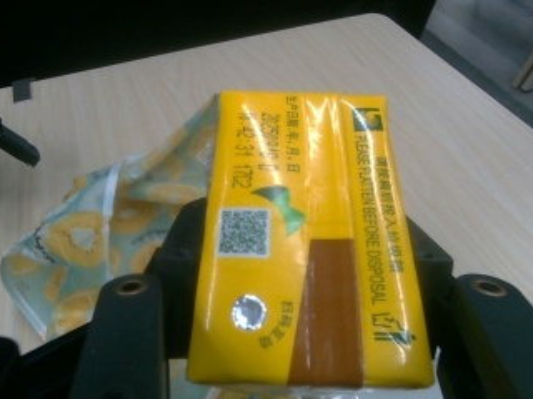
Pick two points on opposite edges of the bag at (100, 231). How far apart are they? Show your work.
Actual size ~ 21.0 cm
Opposite edges: (21, 311), (208, 125)
Size in the image = sqrt((208 - 21)**2 + (311 - 125)**2) = 264 px
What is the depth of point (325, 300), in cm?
6.9
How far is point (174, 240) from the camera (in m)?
0.080
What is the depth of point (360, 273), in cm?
7.2
